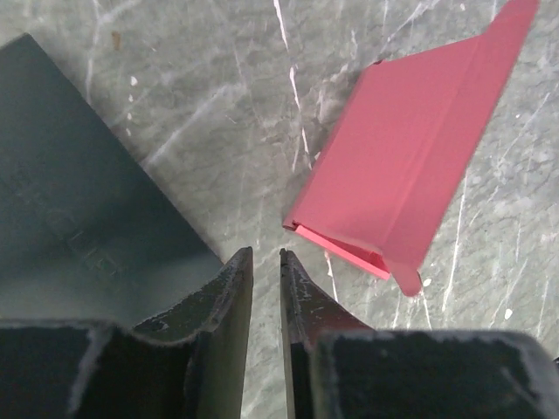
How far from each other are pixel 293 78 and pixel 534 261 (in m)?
0.293

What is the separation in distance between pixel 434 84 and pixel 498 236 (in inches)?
8.29

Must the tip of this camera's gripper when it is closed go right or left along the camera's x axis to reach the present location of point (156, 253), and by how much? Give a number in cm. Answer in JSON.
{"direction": "left", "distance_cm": 6.2}

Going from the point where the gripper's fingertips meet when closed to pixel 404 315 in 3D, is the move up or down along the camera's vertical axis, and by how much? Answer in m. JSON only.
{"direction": "down", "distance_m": 0.068}

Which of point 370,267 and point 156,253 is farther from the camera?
point 370,267

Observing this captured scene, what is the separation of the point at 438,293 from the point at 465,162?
0.200m

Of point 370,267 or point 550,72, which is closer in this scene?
point 370,267

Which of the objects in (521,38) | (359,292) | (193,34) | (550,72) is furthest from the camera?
(550,72)

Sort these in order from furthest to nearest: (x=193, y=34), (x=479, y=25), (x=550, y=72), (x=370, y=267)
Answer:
(x=550, y=72)
(x=479, y=25)
(x=370, y=267)
(x=193, y=34)

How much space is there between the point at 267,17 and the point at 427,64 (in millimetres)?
109

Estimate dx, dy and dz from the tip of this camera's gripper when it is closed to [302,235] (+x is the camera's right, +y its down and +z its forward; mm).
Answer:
(20, -2, 93)

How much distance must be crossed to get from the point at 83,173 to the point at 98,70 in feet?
0.211

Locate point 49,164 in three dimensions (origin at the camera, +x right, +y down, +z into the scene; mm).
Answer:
(-114, -22, 186)

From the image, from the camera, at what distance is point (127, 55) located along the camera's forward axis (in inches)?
8.61

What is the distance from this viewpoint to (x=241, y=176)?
0.248 meters

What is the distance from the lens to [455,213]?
1.038 feet

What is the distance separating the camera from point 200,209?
240 mm

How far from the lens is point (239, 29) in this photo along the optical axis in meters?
0.241

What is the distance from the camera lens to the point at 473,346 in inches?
1.29

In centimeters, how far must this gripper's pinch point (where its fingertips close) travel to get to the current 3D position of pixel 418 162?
8.2

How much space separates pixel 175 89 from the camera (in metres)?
0.230

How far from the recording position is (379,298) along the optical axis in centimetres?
29.5

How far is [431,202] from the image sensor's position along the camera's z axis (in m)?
0.155

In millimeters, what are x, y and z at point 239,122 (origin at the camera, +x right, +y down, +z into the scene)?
(-26, -56, 245)

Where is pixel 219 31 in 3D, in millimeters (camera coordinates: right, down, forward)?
(-37, -111, 236)

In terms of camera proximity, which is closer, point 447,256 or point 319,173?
point 319,173

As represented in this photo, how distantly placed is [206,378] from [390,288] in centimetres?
26.1
